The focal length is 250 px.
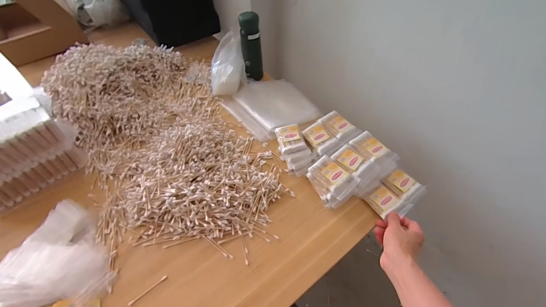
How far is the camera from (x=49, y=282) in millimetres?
395

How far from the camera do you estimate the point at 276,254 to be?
0.45 meters

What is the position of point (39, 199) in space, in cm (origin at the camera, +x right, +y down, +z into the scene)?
(-51.1, 10.0, 54.0)

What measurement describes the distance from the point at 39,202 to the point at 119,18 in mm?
866

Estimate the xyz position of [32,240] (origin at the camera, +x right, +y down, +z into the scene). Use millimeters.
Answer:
(-437, 158, 448)

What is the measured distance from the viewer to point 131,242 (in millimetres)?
458

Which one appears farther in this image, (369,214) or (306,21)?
(306,21)

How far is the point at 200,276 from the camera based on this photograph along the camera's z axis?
0.43 meters

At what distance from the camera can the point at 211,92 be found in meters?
0.73

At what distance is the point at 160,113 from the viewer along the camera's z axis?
2.062ft

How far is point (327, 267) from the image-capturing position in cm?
44.2

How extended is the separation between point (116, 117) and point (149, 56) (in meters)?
0.27

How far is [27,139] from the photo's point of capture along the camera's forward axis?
463 mm

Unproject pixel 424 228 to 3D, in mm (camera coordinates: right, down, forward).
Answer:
(434, 214, 706)

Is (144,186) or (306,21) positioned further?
(306,21)

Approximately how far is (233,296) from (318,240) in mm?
180

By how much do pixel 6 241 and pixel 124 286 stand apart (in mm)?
322

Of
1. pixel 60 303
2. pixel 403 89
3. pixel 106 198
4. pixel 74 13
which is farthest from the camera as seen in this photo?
pixel 74 13

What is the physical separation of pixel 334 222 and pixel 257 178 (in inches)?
7.10

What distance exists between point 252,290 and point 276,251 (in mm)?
77

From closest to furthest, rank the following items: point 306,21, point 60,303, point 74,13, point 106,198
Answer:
point 60,303, point 106,198, point 306,21, point 74,13

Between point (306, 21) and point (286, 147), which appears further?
point (306, 21)

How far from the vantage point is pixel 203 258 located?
447mm
